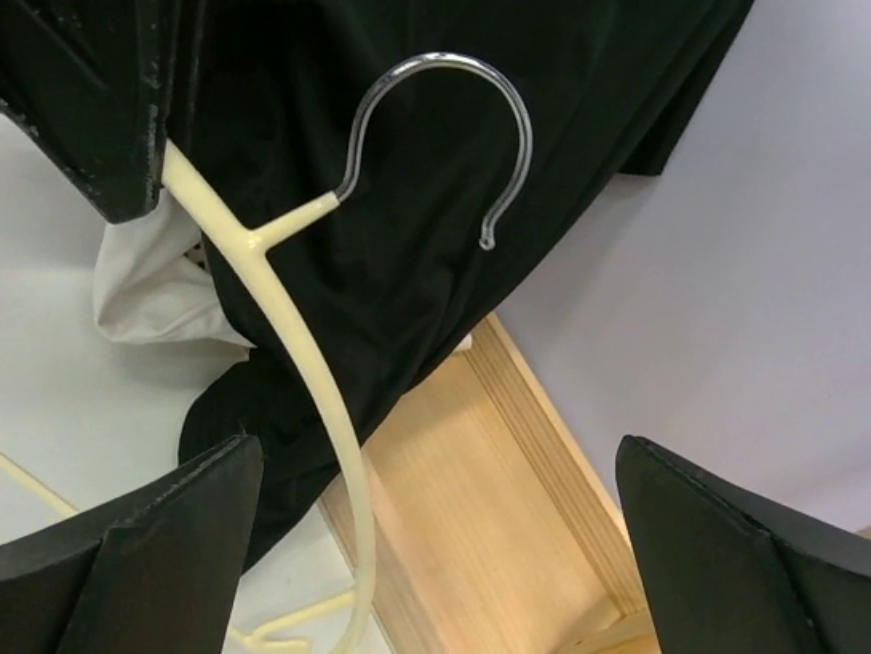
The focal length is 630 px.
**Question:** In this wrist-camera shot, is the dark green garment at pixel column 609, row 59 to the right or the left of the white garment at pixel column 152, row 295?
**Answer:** right

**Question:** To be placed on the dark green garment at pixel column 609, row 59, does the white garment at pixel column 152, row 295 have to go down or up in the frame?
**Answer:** up

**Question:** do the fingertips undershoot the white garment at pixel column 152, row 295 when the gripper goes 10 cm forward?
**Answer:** yes

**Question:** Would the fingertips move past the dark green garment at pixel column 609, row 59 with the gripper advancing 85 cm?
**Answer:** yes

